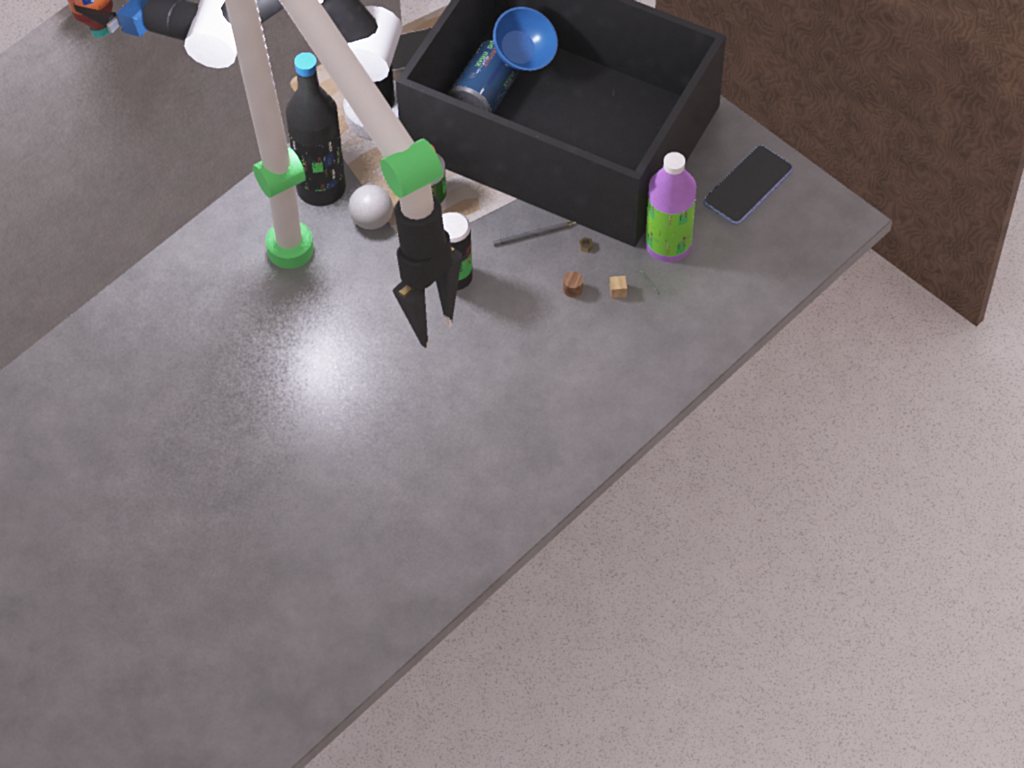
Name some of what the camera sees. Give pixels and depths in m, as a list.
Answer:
- phone (748, 185): 3.884 m
- cylinder (572, 284): 3.770 m

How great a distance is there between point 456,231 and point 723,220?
1.425ft

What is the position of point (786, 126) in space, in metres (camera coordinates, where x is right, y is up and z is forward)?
(0.490, 0.460, 4.572)

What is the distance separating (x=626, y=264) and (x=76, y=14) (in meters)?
0.92

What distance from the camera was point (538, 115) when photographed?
13.003ft

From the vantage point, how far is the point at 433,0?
4.95 meters

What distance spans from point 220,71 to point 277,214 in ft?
2.20

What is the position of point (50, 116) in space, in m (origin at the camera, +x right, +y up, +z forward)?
(-0.727, 0.422, 4.033)

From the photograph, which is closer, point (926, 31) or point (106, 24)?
point (106, 24)

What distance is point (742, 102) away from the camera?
4.63 m

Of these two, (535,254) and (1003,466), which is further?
(1003,466)

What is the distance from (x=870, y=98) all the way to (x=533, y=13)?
2.285ft

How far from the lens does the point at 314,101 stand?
3697mm

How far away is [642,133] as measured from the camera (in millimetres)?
3943

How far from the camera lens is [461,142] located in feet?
12.58

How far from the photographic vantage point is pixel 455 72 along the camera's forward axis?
3986 millimetres

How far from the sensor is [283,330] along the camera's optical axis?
3.76 metres

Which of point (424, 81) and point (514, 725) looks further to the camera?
point (514, 725)
